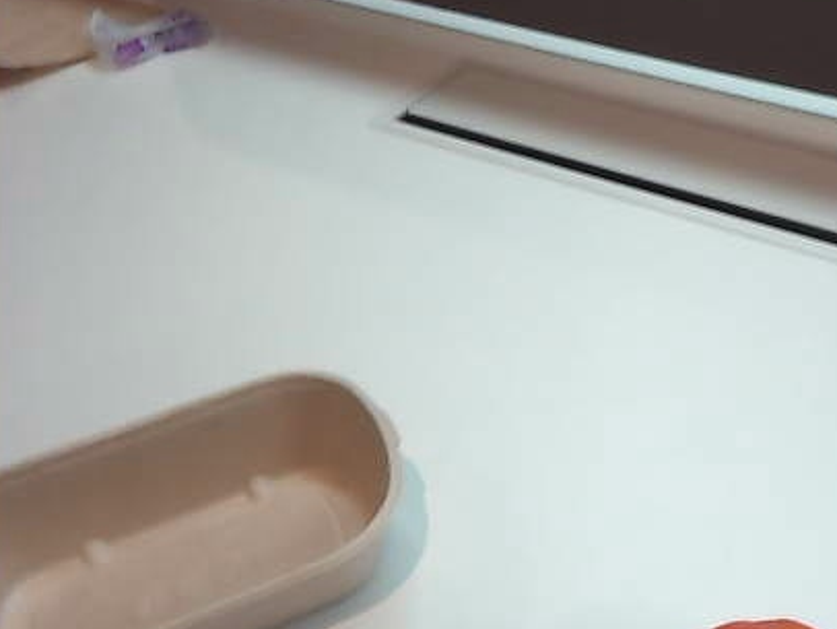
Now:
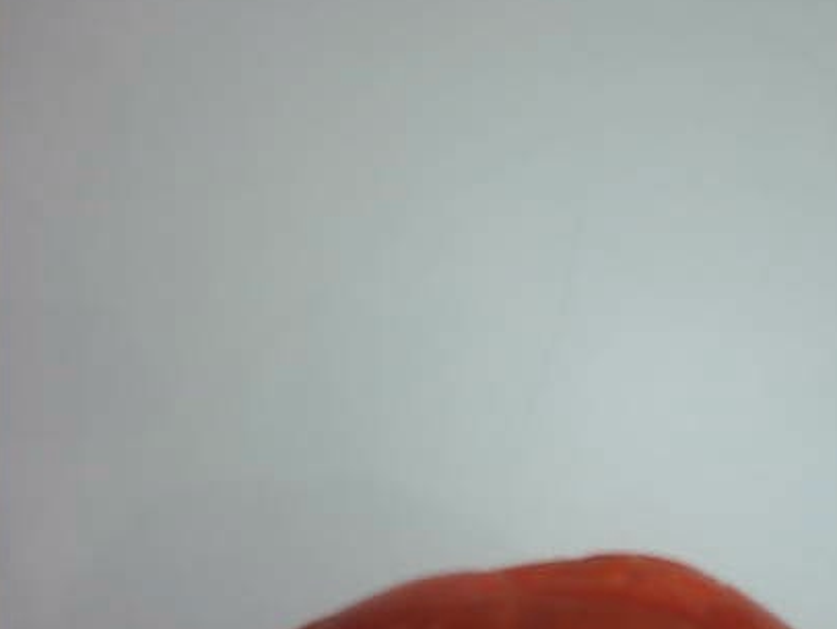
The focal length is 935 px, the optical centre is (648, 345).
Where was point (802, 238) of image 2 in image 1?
[827, 506]
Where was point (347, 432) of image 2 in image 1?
[636, 587]
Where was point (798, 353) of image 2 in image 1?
[826, 560]
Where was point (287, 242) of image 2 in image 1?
[594, 499]
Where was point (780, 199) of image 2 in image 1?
[816, 487]
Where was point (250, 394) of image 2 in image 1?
[592, 569]
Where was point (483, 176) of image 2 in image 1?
[679, 470]
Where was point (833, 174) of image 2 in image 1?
out of view
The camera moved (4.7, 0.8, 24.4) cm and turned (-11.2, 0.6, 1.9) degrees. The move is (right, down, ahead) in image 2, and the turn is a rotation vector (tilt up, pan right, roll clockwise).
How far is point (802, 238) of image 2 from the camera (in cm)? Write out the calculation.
In image 1: (827, 506)
Lens distortion: small
With the camera's turn undone = (827, 506) rotated by (11.2, -0.6, -1.9) degrees = (817, 316)
Parallax in y = 316 - 238 = 78 px
Pixels from centre = 316 - 345 = -29 px
Depth = (focal length · move down - pixels from centre · move ahead) / parallax = (935 · 0.8 - (-29) · 24.4) / 78 = (748 - (-707.6)) / 78 = 1455.6 / 78 = 18.7 cm
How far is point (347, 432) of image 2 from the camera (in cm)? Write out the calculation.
In image 1: (636, 587)
Lens distortion: small
With the camera's turn undone = (636, 587) rotated by (11.2, -0.6, -1.9) degrees = (631, 400)
Parallax in x = 631 - 347 = 284 px
Pixels from centre = 631 - 648 = -17 px
Depth = (focal length · move right - pixels from centre · move ahead) / parallax = (935 · 4.7 - (-17) · 24.4) / 284 = (4394.5 - (-414.8)) / 284 = 4809.3 / 284 = 16.9 cm
